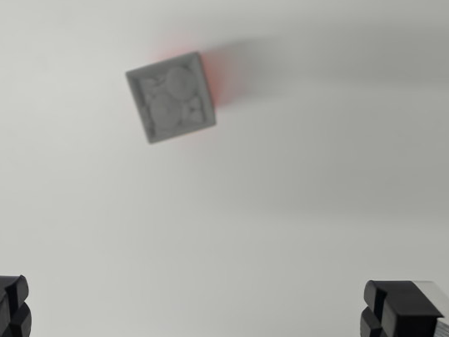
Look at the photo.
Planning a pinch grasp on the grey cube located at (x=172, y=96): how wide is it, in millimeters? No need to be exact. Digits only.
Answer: 55
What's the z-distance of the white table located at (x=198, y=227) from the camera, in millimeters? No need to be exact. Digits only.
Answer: 453
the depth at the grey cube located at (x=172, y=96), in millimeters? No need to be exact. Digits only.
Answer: 312
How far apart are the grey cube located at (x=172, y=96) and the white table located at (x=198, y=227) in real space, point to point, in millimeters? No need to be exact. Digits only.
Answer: 181
